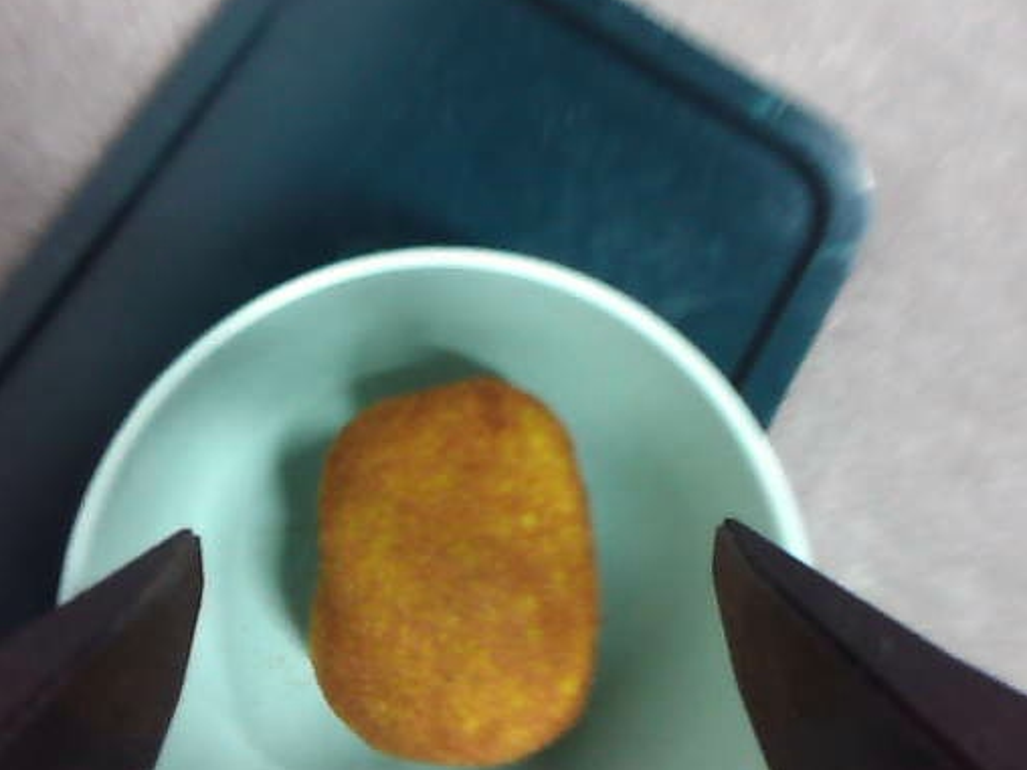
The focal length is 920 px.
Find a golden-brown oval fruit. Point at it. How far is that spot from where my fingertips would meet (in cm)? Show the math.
Where the fingertips would meet: pixel (469, 551), depth ≈ 12.3 cm
Golden-brown oval fruit: pixel (453, 570), depth ≈ 16.0 cm
Ahead = object depth - fingertip depth = 16.0 - 12.3 = 3.7 cm
Right of the fingertips ≈ -0.2 cm
Down from the fingertips ≈ 1.2 cm
Total distance = sqrt(ahead^2 + right^2 + down^2) = sqrt(3.7^2 + (-0.2)^2 + 1.2^2) = 3.9 cm
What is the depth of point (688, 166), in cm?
23.3
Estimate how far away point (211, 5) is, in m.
0.231
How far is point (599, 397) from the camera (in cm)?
18.0
